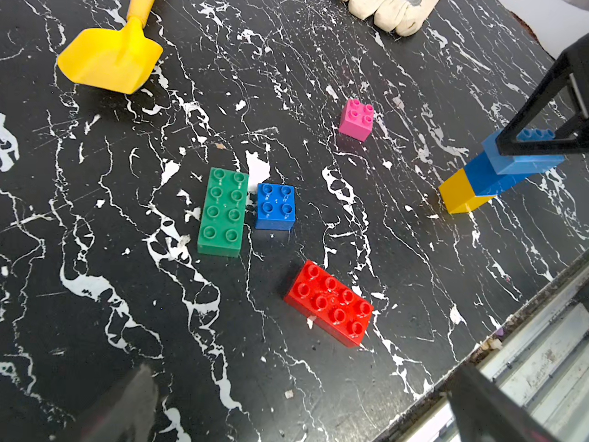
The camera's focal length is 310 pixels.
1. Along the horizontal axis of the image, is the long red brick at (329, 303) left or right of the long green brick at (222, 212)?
right
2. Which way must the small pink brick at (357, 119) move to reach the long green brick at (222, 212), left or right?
left
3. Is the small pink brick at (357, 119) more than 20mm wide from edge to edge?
yes
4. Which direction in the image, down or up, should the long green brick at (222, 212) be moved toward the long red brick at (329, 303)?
down
